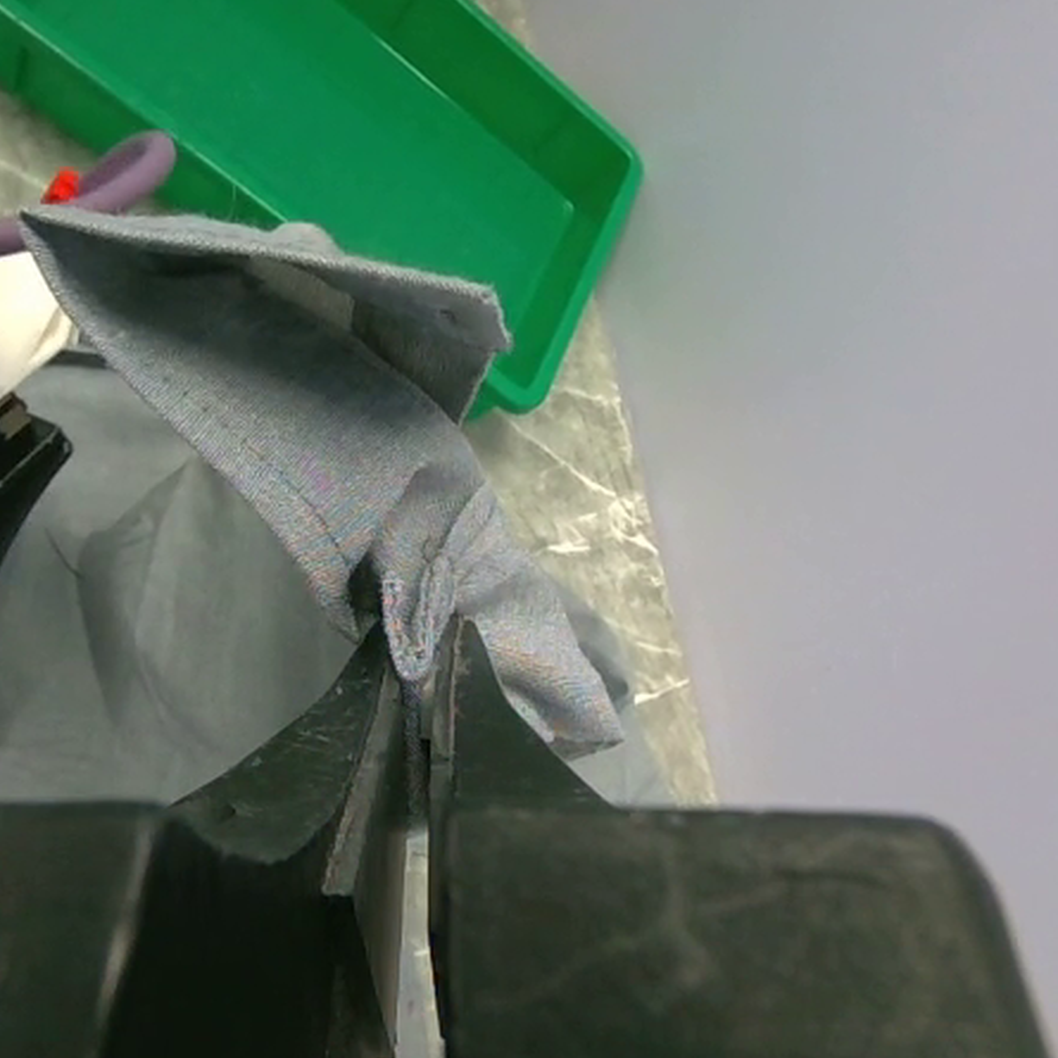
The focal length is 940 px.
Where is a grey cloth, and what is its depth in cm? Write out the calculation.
Location: (326, 407)
Opposite edges: (268, 523), (503, 322)
Apparent size = sqrt((503 - 268)**2 + (523 - 322)**2) = 309 px
True size ~ 3.9 cm
Distance from the camera = focal length * true size / apparent size = 940 * 3.9 / 309 = 11.9 cm
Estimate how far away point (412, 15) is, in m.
0.603
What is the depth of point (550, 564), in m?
0.561
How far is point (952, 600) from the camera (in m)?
0.456
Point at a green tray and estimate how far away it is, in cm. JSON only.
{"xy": [336, 93], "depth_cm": 58.9}
